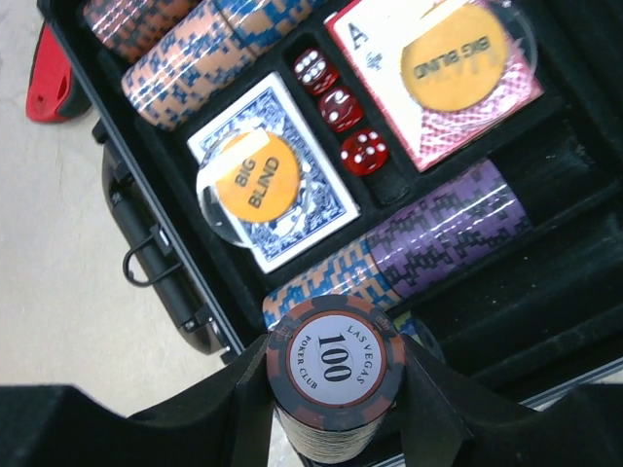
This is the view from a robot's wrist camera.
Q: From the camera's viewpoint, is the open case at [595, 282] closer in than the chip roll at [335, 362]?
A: no
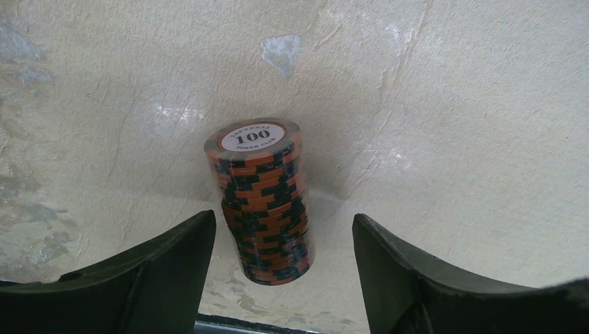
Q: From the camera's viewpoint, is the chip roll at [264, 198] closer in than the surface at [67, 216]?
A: yes
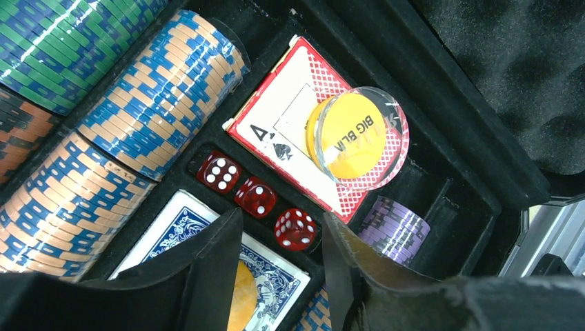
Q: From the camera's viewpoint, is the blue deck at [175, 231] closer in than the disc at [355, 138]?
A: yes
